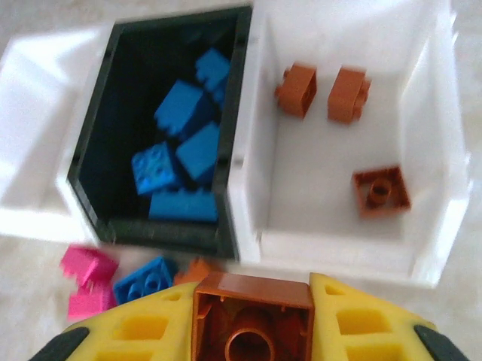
Prompt: Which side of the blue brick @ (x=183, y=204) is the pink lego @ (x=91, y=266) not on, left or right?
A. left B. right
Response: B

Prompt: If you read the image row by row starting at the bottom edge, which of the blue brick @ (x=183, y=204) or the pink lego @ (x=91, y=266) comes up first?
A. the blue brick B. the pink lego
Response: B

Prompt: Ignoring the half of the frame that the blue lego @ (x=154, y=277) is missing from, which half remains to look at, right or left?
A. left B. right
Response: A

Prompt: Which way should the gripper drift, right or left, to steer clear of the black container @ (x=149, y=53)?
A. left B. right
Response: B

Prompt: Putting the pink lego @ (x=91, y=266) into the spot the blue brick @ (x=183, y=204) currently occupies means moving it which way in the image, left or right?
A. left B. right
Response: B

